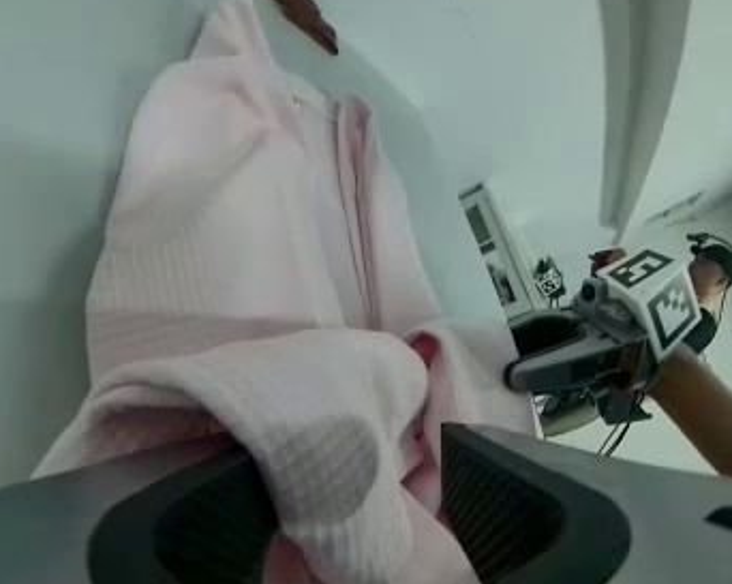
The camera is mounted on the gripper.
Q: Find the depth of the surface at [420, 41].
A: It's about 597 mm away.
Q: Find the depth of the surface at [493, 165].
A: It's about 1158 mm away.
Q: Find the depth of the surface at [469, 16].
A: It's about 546 mm away.
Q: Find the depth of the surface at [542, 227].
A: It's about 2014 mm away.
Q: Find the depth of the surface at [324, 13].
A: It's about 490 mm away.
